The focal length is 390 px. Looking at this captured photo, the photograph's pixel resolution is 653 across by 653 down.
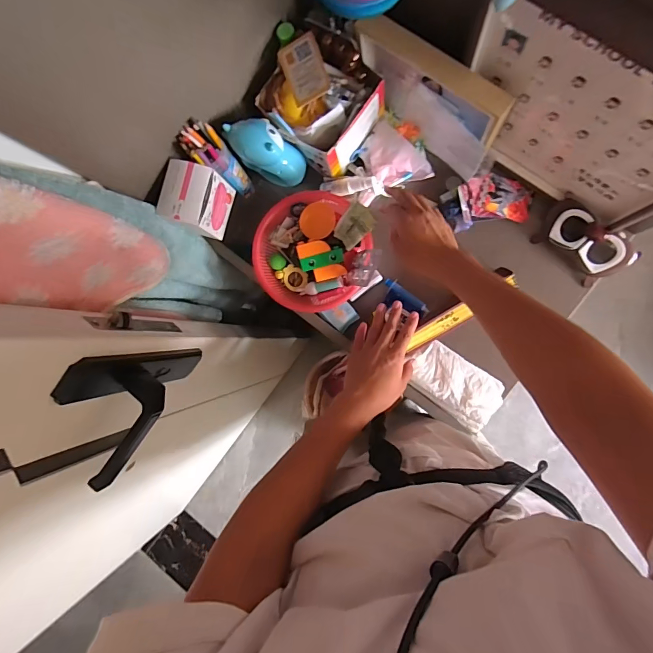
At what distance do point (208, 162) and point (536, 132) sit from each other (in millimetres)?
433

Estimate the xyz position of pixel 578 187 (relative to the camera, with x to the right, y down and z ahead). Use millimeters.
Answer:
(349, -192, 543)

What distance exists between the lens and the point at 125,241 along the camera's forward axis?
16.61 inches

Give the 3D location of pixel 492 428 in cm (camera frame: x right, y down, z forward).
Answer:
(50.1, 30.9, 118.8)

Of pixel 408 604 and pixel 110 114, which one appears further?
pixel 110 114

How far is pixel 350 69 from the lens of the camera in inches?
21.17

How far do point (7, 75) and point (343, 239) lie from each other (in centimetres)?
39.3

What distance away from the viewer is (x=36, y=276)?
14.77 inches

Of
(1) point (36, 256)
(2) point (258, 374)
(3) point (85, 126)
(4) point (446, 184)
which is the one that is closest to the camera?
(1) point (36, 256)

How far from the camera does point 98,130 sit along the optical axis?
17.59 inches

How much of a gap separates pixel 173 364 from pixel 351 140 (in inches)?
16.32

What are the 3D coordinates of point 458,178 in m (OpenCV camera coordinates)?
(0.203, -0.228, 0.604)

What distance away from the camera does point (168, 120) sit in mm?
498

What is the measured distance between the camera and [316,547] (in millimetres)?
327

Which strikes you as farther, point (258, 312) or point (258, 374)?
point (258, 312)

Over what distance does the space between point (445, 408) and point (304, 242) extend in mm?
320

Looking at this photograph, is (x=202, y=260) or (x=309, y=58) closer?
(x=309, y=58)

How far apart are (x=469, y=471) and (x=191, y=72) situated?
1.858 feet

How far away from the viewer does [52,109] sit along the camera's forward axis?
1.297 feet

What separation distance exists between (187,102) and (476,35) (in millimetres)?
348

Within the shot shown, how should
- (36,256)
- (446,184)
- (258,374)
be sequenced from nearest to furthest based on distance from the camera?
1. (36,256)
2. (446,184)
3. (258,374)

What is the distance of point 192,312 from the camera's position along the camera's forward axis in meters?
0.662

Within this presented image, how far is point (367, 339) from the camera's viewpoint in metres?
0.548
